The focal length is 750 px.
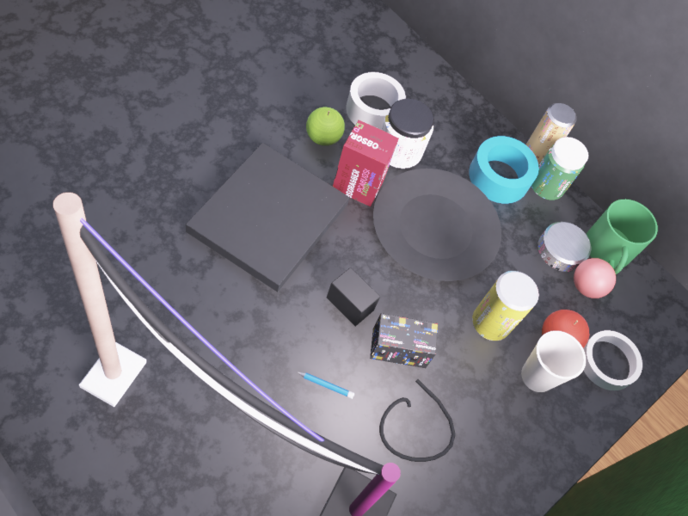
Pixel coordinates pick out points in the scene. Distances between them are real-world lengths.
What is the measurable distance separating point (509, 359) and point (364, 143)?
0.415 metres

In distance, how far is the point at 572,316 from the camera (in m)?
1.177

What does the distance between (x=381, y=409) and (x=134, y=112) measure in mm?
665

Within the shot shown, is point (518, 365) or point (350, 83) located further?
point (350, 83)

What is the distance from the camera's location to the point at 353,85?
4.456 ft

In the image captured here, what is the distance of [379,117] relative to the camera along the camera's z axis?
1.339 m

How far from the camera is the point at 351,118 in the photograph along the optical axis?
137.5 cm

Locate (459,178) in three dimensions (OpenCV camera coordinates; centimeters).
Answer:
(20.6, -14.2, 133.7)

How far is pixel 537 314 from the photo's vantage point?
124.4 centimetres

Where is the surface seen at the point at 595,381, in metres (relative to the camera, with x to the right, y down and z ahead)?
(0.400, 0.196, 1.194)

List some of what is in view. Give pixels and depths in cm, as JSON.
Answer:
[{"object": "box", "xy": [403, 340], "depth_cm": 111.3}]

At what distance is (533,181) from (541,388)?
39.7cm

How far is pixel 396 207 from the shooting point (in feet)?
4.241

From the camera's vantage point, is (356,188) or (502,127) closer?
(356,188)

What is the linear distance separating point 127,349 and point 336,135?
507mm

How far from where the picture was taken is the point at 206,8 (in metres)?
1.456

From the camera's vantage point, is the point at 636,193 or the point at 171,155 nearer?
the point at 171,155

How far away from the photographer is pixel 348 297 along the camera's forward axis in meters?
1.140
